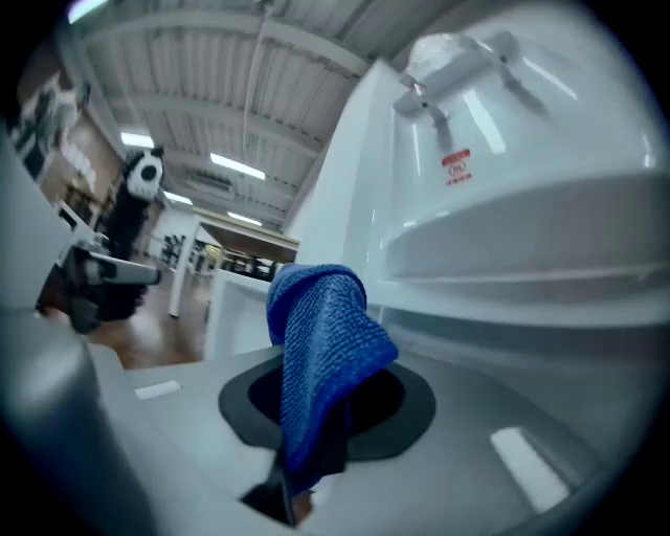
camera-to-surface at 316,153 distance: 240 centimetres
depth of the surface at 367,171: 40 centimetres
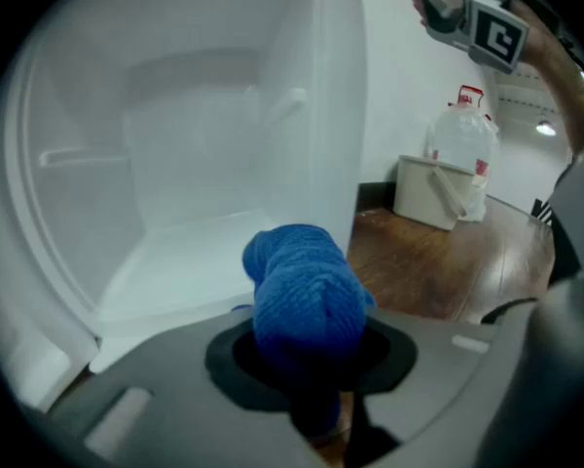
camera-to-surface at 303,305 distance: 6 centimetres
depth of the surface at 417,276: 20 centimetres
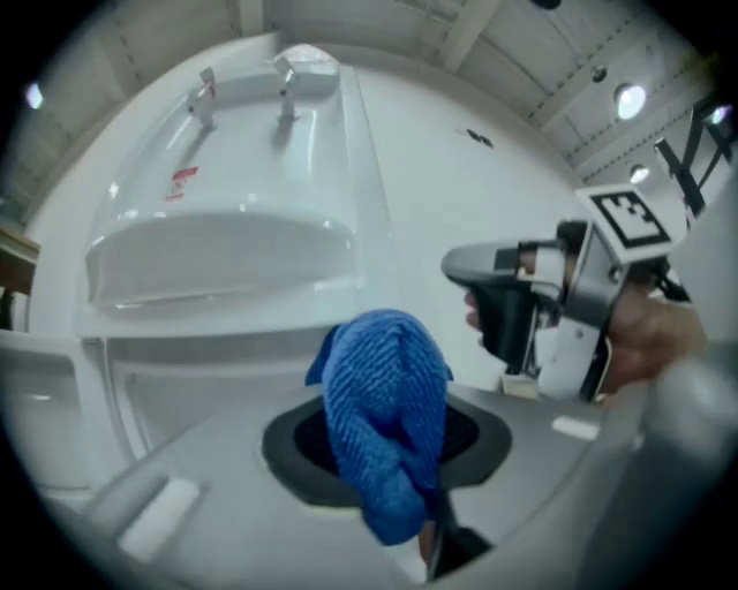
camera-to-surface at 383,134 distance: 54 centimetres
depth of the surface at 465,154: 68 centimetres
